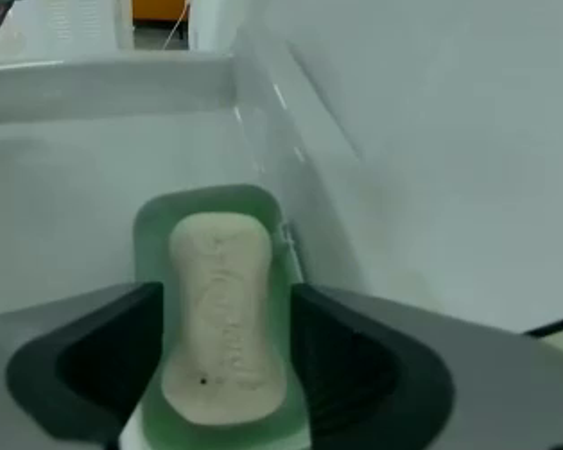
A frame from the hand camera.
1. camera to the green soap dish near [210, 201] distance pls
0.137 meters.
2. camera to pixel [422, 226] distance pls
0.116 meters.
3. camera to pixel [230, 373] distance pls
0.098 meters.
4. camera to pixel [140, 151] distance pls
0.162 meters.
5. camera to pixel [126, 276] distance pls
0.129 meters.
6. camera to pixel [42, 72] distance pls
0.131 meters.
